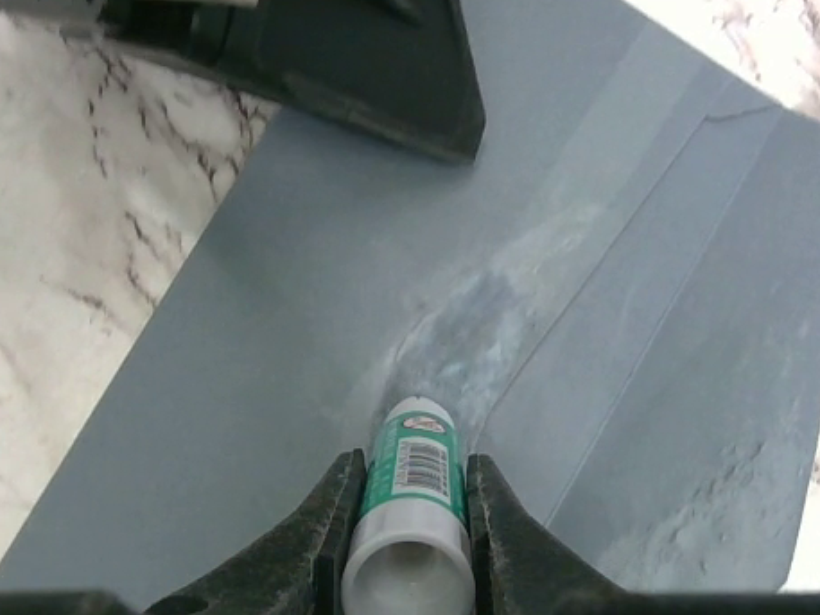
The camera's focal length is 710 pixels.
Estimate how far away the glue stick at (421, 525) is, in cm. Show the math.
Physical span ≈ 1.7 cm
Edge pixels: (356, 525), (467, 525)
Span in pixels = 467 − 356 = 111 px
Distance from the camera = focal length × physical span / span in pixels = 710 × 1.7 / 111 = 10.9 cm
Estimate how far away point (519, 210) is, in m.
0.178
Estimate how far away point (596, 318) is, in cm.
18.0
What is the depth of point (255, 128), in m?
0.173
